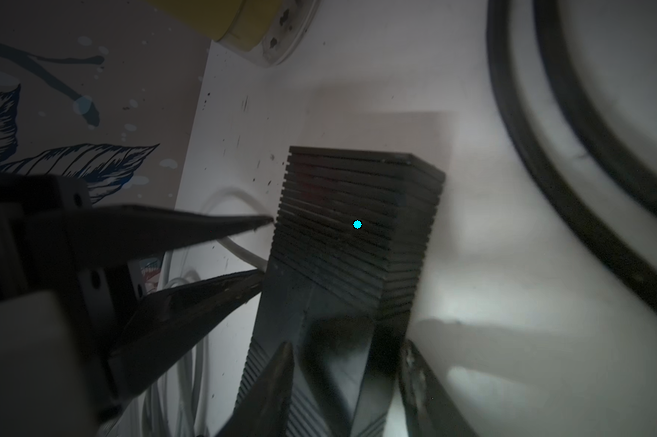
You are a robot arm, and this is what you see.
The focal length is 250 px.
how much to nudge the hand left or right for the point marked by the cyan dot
right 0.2 inches
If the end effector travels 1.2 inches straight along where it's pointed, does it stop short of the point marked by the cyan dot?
no
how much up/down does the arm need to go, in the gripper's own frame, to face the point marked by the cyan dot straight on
up 1.8 inches
